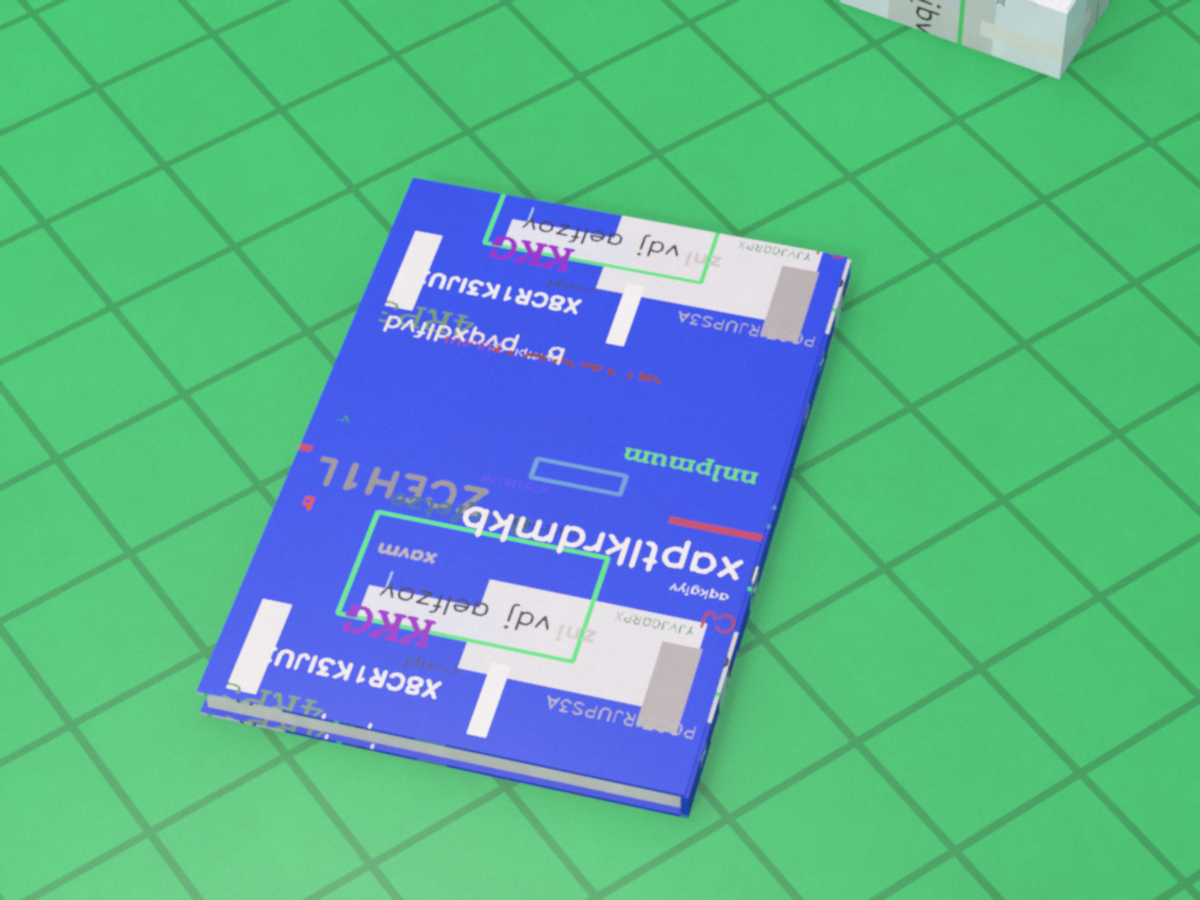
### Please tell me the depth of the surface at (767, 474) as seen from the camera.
Approx. 0.916 m

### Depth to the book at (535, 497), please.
Approx. 0.912 m

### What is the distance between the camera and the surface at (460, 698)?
Approx. 0.871 m

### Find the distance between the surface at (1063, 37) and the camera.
Approx. 1.011 m

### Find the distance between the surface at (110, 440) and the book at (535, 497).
Approx. 0.121 m

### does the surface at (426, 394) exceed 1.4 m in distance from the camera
No

